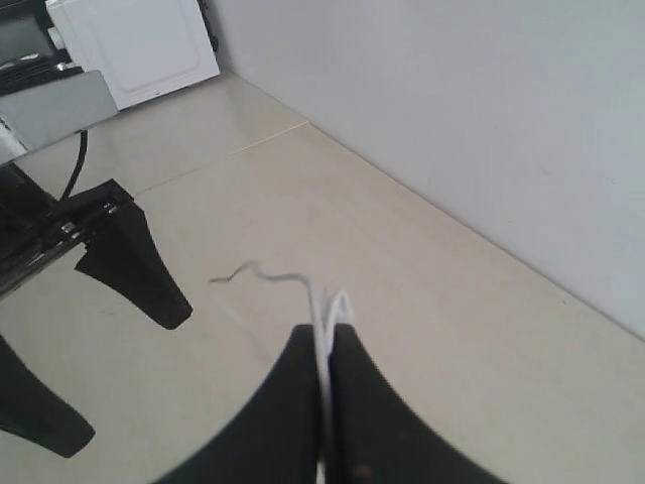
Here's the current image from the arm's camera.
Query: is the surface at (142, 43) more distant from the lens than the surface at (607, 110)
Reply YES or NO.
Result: YES
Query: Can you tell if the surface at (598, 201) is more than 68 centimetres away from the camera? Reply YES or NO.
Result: NO
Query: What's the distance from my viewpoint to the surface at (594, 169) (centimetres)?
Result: 43.4 centimetres
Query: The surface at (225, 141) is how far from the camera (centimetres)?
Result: 95.6 centimetres
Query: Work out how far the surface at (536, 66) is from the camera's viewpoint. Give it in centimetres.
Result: 44.0 centimetres
